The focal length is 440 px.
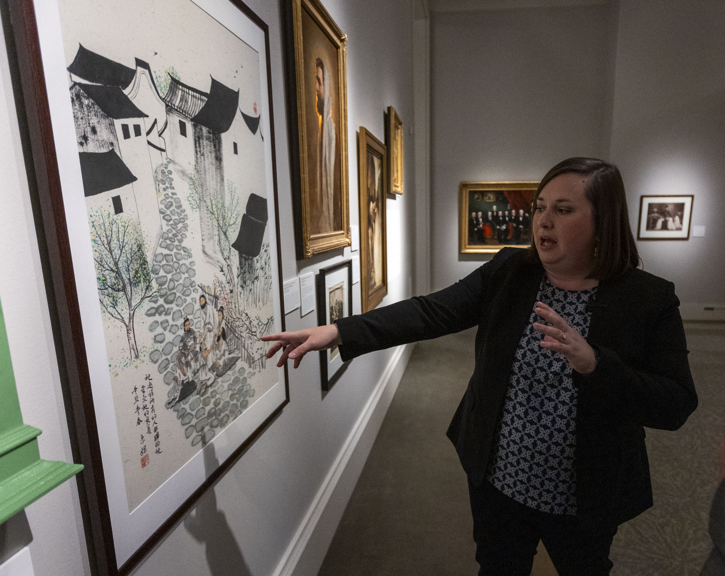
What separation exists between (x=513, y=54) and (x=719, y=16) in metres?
2.80

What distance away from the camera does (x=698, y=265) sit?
276 inches

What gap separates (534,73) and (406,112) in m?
2.76

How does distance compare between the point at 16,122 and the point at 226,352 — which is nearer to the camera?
the point at 16,122

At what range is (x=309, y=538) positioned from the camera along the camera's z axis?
217 cm

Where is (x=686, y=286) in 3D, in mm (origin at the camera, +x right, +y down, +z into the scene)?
(5204, -17, 7062)

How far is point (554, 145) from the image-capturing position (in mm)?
7070

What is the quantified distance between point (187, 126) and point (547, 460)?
1487 mm

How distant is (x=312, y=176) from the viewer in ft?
6.81

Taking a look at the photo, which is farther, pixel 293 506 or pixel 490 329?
pixel 293 506

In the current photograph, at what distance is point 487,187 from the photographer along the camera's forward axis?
7.26m

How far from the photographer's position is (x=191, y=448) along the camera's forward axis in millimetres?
1242

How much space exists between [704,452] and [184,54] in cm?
414

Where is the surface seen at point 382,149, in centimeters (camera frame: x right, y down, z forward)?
(17, -120, 381)

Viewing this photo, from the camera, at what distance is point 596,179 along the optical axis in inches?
51.6

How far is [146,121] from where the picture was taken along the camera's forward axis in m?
1.02

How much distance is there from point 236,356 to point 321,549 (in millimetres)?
1492

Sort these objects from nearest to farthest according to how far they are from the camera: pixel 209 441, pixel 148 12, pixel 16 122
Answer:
pixel 16 122 → pixel 148 12 → pixel 209 441

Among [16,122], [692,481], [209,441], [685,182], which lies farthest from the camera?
[685,182]

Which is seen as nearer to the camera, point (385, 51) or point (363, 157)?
point (363, 157)

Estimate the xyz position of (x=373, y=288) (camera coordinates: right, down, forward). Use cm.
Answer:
(9, 0, 360)

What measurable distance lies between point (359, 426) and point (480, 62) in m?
6.27

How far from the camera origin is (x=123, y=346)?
3.16ft
